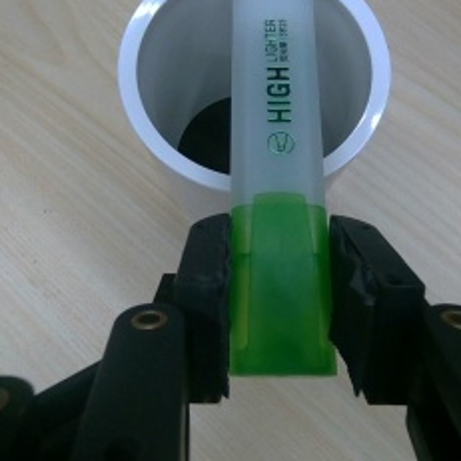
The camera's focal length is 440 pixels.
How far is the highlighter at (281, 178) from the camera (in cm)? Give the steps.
Physical span: about 2.1 cm
Edges: (232, 178), (322, 178)
Span in pixels = 322 - 232 = 90 px
Depth = focal length * physical span / span in pixels = 440 * 2.1 / 90 = 10.3 cm
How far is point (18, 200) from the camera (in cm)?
22.4
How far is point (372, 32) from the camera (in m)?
0.139
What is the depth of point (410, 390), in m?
0.076
